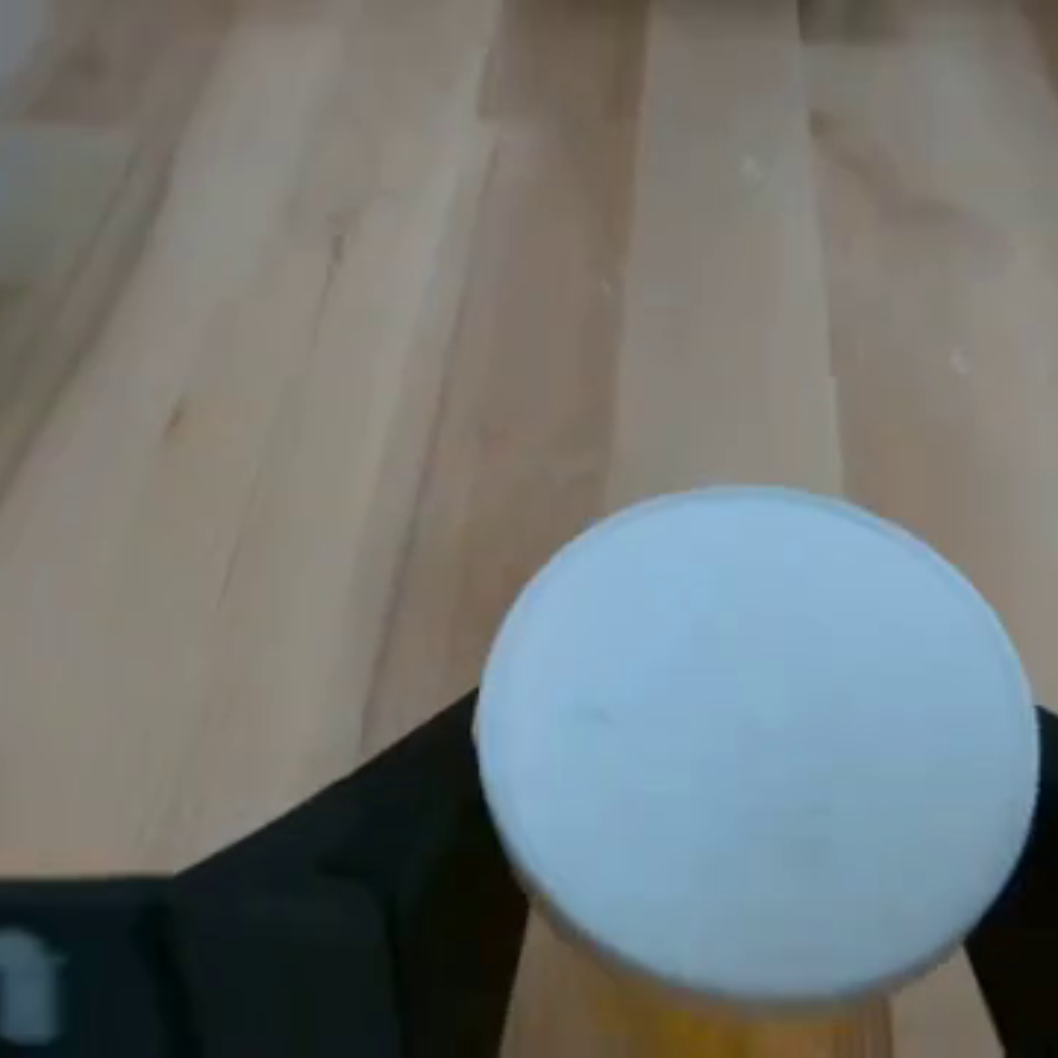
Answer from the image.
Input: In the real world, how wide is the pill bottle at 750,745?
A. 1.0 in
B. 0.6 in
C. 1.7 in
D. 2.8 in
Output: C
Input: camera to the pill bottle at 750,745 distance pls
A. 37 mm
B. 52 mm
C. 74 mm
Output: C
